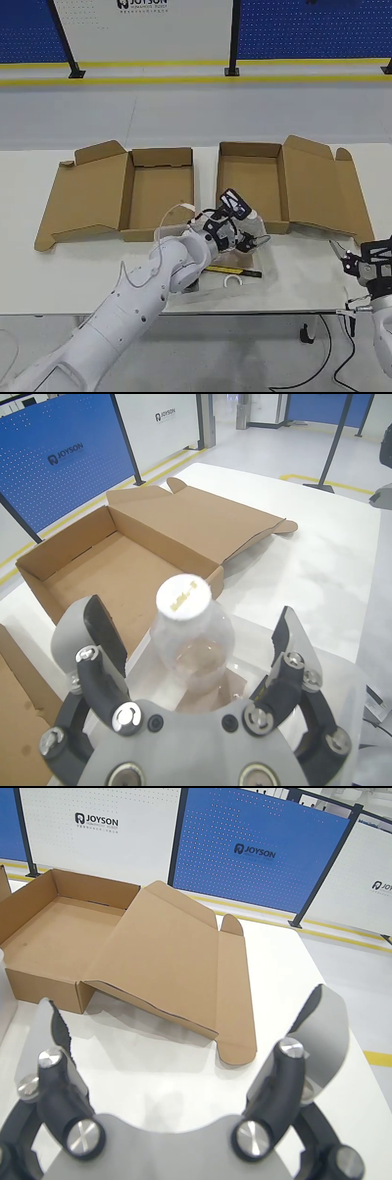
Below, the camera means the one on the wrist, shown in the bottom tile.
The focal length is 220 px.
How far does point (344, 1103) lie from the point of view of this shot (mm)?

310 millimetres.

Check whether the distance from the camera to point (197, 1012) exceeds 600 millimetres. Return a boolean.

False

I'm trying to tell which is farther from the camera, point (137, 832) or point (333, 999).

Point (137, 832).

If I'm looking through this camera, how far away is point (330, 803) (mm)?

1970 millimetres.

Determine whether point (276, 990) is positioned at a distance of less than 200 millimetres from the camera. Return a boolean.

False

